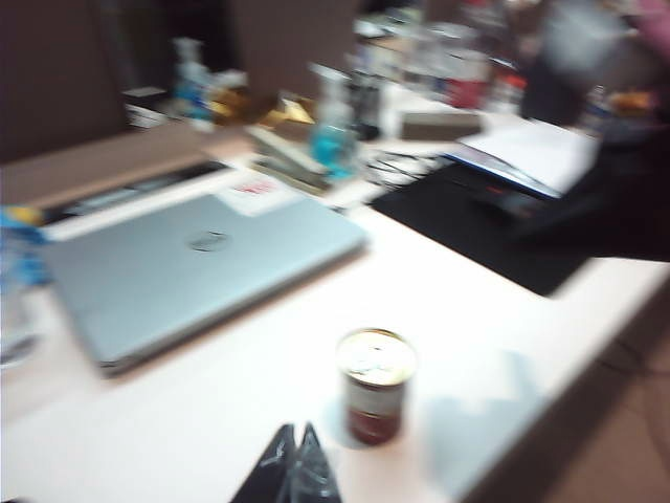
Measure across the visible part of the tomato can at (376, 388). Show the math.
Real size ≈ 8.6 cm
Endpoints: (376, 328), (376, 442)
Size in pixels = 442 - 328 = 114 px
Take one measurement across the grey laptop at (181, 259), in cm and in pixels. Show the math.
Real size ≈ 30.7 cm
Endpoints: (71, 315), (305, 198)
Size in pixels = sqrt((305 - 71)^2 + (315 - 198)^2) = 262 px
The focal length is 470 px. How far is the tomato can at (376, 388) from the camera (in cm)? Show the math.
Distance from the camera = focal length * real size / size in pixels = 470 * 8.6 / 114 = 35.5 cm
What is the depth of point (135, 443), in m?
0.37
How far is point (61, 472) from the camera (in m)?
0.35
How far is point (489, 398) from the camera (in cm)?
40.5
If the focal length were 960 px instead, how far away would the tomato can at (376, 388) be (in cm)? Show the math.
Distance from the camera = focal length * real size / size in pixels = 960 * 8.6 / 114 = 72.4 cm
